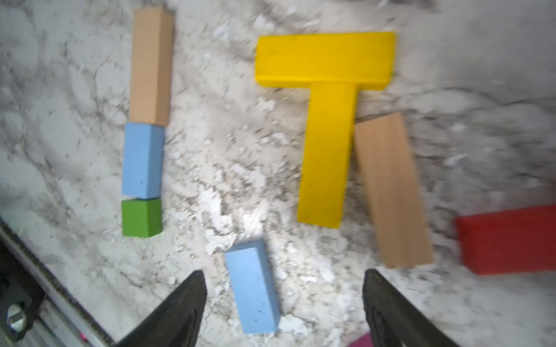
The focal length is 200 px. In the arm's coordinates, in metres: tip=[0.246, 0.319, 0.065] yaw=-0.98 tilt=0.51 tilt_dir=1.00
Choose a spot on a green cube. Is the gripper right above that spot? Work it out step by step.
Green cube: at (141, 212)
Going straight down, the gripper lands at: (296, 241)
Error right in the image ~ -0.134 m
Error up in the image ~ 0.017 m
Image right, in the arm's axes = (cos(yaw), sin(yaw)) = (cos(-0.98), sin(-0.98)) = (0.557, -0.830)
Image up, in the arm's axes = (-sin(yaw), cos(yaw)) = (0.830, 0.557)
Move = error right * image right + error up * image up = -0.134 * (0.557, -0.830) + 0.017 * (0.830, 0.557) = (-0.061, 0.121) m
Target = tip + move = (0.246, 0.319) + (-0.061, 0.121) = (0.185, 0.440) m
Length of the move = sqrt((-0.061)**2 + 0.121**2) = 0.136 m
Lined up (within 0.02 m)? 0.136 >= 0.02, so no
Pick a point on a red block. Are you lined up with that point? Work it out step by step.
Red block: at (508, 240)
Going straight down, the gripper lands at: (296, 241)
Error right in the image ~ 0.122 m
Error up in the image ~ 0.016 m
Image right, in the arm's axes = (cos(yaw), sin(yaw)) = (cos(-0.98), sin(-0.98)) = (0.557, -0.830)
Image up, in the arm's axes = (-sin(yaw), cos(yaw)) = (0.830, 0.557)
Move = error right * image right + error up * image up = 0.122 * (0.557, -0.830) + 0.016 * (0.830, 0.557) = (0.081, -0.092) m
Target = tip + move = (0.246, 0.319) + (0.081, -0.092) = (0.327, 0.227) m
Length of the move = sqrt(0.081**2 + (-0.092)**2) = 0.123 m
Lined up (within 0.02 m)? 0.123 >= 0.02, so no
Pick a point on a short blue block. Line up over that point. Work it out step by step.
Short blue block: at (246, 256)
Going straight down, the gripper lands at: (296, 241)
Error right in the image ~ -0.037 m
Error up in the image ~ -0.009 m
Image right, in the arm's axes = (cos(yaw), sin(yaw)) = (cos(-0.98), sin(-0.98)) = (0.557, -0.830)
Image up, in the arm's axes = (-sin(yaw), cos(yaw)) = (0.830, 0.557)
Move = error right * image right + error up * image up = -0.037 * (0.557, -0.830) + (-0.009) * (0.830, 0.557) = (-0.028, 0.026) m
Target = tip + move = (0.246, 0.319) + (-0.028, 0.026) = (0.218, 0.345) m
Length of the move = sqrt((-0.028)**2 + 0.026**2) = 0.038 m
Already lined up (within 0.02 m)? 0.038 >= 0.02, so no
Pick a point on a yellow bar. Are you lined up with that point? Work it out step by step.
Yellow bar: at (333, 103)
Going straight down, the gripper lands at: (296, 241)
Error right in the image ~ 0.026 m
Error up in the image ~ 0.095 m
Image right, in the arm's axes = (cos(yaw), sin(yaw)) = (cos(-0.98), sin(-0.98)) = (0.557, -0.830)
Image up, in the arm's axes = (-sin(yaw), cos(yaw)) = (0.830, 0.557)
Move = error right * image right + error up * image up = 0.026 * (0.557, -0.830) + 0.095 * (0.830, 0.557) = (0.093, 0.031) m
Target = tip + move = (0.246, 0.319) + (0.093, 0.031) = (0.339, 0.350) m
Length of the move = sqrt(0.093**2 + 0.031**2) = 0.098 m
Lined up (within 0.02 m)? 0.098 >= 0.02, so no
